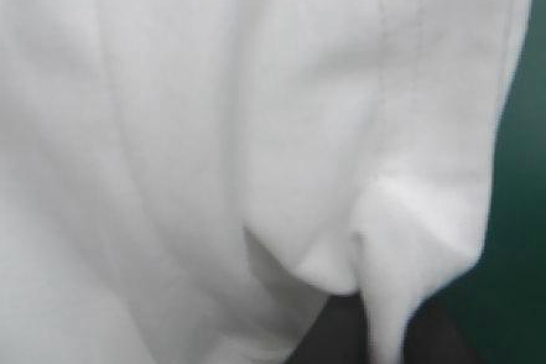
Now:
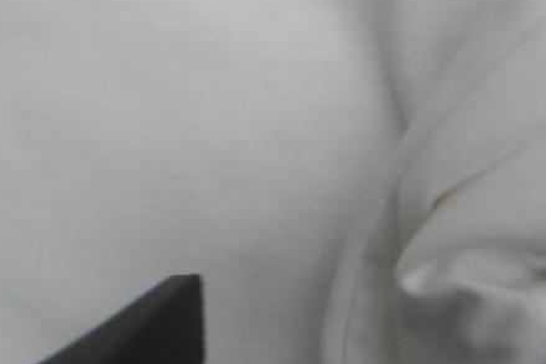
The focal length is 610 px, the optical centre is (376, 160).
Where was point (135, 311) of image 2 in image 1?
on the gripper
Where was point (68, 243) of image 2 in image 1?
out of view
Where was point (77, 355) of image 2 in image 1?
on the gripper
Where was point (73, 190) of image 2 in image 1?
out of view
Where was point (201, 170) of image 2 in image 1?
out of view
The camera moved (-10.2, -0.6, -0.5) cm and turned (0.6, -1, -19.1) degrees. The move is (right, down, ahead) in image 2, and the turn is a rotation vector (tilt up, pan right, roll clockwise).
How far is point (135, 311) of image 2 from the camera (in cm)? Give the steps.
In image 1: it moves with the camera, so can't triangulate
Depth ≈ 10.1 cm
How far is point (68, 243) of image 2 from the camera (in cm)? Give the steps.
In image 1: out of view, so can't triangulate
Depth ≈ 15.8 cm
